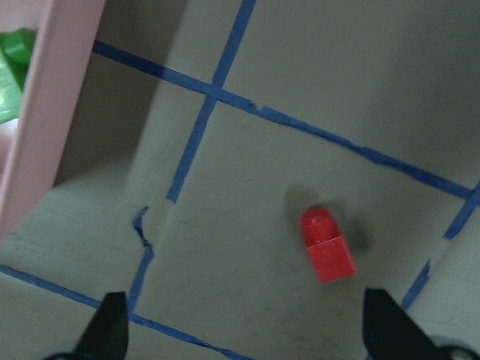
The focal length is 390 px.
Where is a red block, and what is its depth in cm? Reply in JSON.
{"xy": [326, 247], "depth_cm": 30.7}
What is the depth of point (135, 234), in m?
0.356
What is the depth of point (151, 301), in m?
0.377
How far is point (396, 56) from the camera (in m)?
0.292
